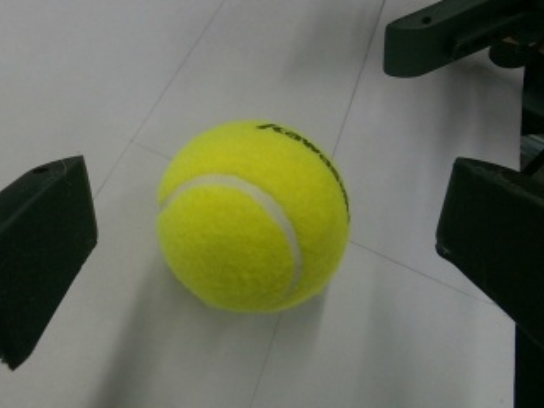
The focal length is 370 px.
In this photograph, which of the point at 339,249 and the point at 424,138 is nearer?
the point at 339,249

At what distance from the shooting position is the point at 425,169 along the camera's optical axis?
0.211 m

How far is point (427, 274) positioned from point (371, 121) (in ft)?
0.293

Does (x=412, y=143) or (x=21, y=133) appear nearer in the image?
(x=21, y=133)

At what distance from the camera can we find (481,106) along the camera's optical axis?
24.7 cm

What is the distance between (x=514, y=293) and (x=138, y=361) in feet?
0.392

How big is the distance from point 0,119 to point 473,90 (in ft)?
0.896

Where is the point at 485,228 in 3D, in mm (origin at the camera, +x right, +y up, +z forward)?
(46, -5, 84)

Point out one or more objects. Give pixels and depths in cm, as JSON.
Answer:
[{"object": "white table", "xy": [36, 77], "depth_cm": 16.8}, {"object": "yellow ball", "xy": [254, 218], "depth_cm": 10.1}]

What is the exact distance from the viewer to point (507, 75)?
0.268 m

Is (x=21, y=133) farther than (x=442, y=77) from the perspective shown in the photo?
No

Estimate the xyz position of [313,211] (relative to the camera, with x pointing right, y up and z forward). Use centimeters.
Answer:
(1.2, -0.2, 10.7)

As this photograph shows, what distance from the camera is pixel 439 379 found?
0.162 metres

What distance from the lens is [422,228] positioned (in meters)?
0.194

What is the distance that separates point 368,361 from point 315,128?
0.384ft

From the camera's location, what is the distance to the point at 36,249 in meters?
0.063

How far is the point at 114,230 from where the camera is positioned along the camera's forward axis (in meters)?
0.150

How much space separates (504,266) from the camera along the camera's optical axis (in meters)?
0.080
